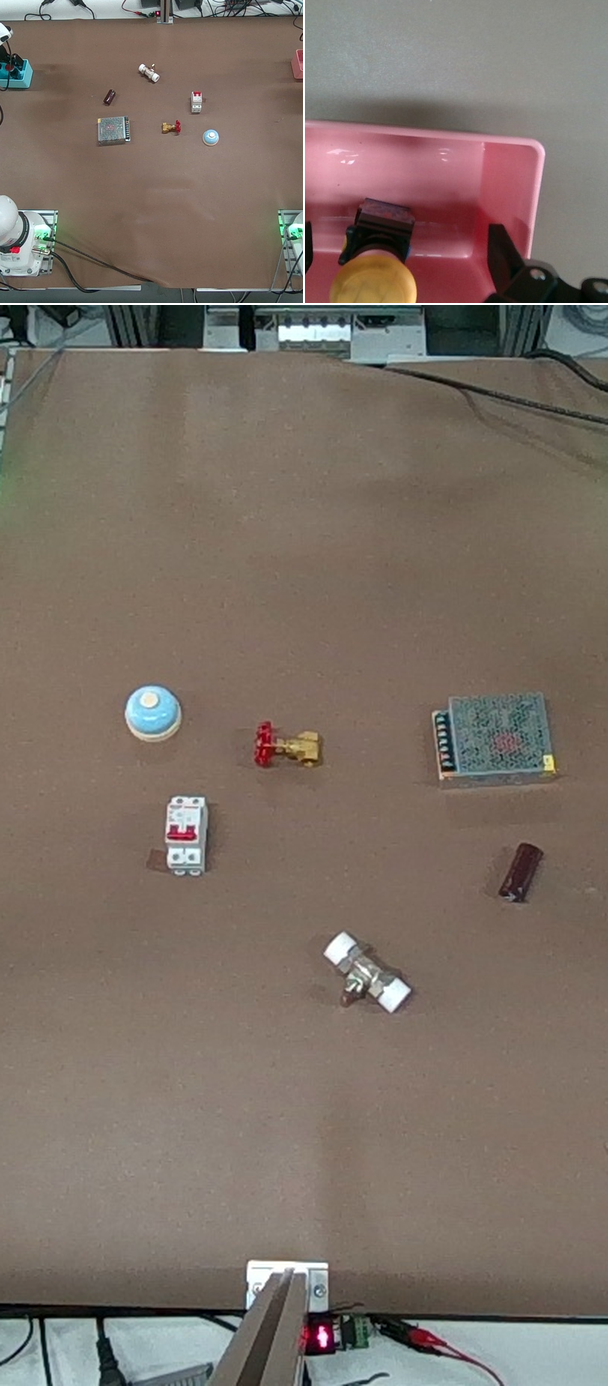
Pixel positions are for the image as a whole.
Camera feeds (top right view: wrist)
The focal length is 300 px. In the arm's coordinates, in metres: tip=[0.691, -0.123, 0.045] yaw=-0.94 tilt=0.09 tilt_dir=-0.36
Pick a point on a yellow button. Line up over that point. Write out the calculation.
Yellow button: at (374, 284)
Where the gripper would land: (402, 231)
Gap right in the picture ≈ -0.012 m
Gap up in the picture ≈ -0.008 m
Picture right, in the arm's axes = (cos(yaw), sin(yaw)) = (cos(-0.94), sin(-0.94)) = (0.590, -0.808)
Picture up, in the arm's axes = (-sin(yaw), cos(yaw)) = (0.808, 0.590)
Move = gap right × picture right + gap up × picture up = -0.012 × (0.590, -0.808) + (-0.008) × (0.808, 0.590) = (-0.014, 0.005) m
Target = tip + move = (0.691, -0.123) + (-0.014, 0.005) = (0.677, -0.118) m
Distance to move = √((-0.014)² + 0.005²) = 0.015 m
Lined up to begin with (within 0.02 m)? 0.015 < 0.02, so yes
